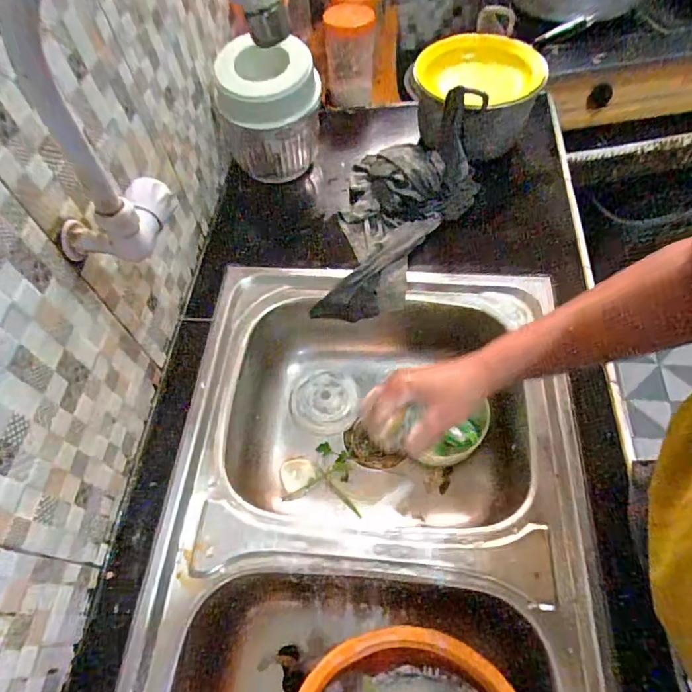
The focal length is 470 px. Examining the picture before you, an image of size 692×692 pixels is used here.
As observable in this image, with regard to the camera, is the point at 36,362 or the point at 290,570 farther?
the point at 290,570

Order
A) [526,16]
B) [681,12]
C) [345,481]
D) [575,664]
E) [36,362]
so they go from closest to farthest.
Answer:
[36,362]
[575,664]
[345,481]
[526,16]
[681,12]

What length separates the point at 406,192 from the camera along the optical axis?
0.769 m

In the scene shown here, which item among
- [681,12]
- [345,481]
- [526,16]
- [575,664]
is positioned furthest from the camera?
[681,12]

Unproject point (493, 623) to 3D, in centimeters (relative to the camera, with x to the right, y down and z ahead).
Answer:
(19.2, 36.0, 61.3)

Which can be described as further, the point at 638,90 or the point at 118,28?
the point at 638,90

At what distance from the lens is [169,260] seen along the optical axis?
0.667 metres

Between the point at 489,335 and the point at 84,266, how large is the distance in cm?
56.1

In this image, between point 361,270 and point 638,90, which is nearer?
point 361,270

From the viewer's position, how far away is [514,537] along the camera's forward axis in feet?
1.789

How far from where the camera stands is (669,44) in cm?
101.5

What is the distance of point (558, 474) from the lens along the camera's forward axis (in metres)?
0.571

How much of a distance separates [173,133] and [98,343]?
1.073 feet

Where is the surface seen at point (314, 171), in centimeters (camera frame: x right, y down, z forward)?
(-5.8, -32.2, 86.8)

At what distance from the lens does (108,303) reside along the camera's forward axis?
0.533m

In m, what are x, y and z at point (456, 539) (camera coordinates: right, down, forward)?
(0.130, 0.227, 0.553)

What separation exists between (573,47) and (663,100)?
0.299 metres

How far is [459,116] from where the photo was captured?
72.7 centimetres

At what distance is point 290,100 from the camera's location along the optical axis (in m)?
0.736

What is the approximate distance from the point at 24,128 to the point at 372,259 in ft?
1.528

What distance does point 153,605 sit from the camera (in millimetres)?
523

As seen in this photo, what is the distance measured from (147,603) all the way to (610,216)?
1251 millimetres

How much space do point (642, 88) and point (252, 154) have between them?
2.906 ft
